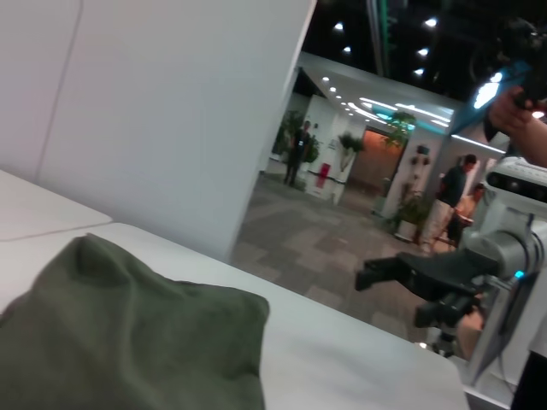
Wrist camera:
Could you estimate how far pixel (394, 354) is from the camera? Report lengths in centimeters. It's roughly 72cm from the lens.
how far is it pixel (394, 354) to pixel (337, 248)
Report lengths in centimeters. About 443cm, straight-line.
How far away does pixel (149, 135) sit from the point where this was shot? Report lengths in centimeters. I'd estimate 92cm.
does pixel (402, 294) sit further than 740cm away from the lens no
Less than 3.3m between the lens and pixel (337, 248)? no
